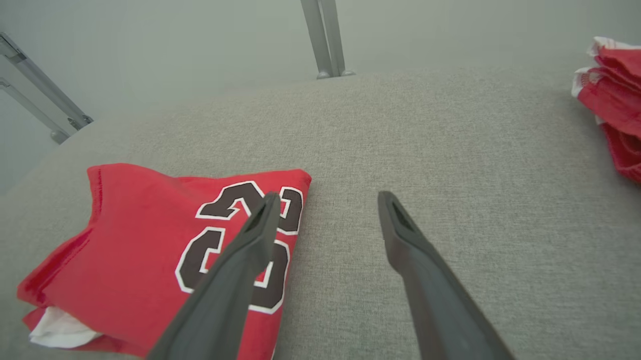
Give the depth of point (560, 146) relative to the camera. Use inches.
Depth: 7.9 in.
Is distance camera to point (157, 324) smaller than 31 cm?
yes
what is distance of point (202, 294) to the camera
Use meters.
Depth: 0.063 m.
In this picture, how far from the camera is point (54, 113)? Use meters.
Close to 0.886 m.
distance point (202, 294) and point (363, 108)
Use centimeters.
The distance is about 26.9 cm.
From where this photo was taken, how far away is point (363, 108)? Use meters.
Point (363, 108) sits about 0.292 m away.
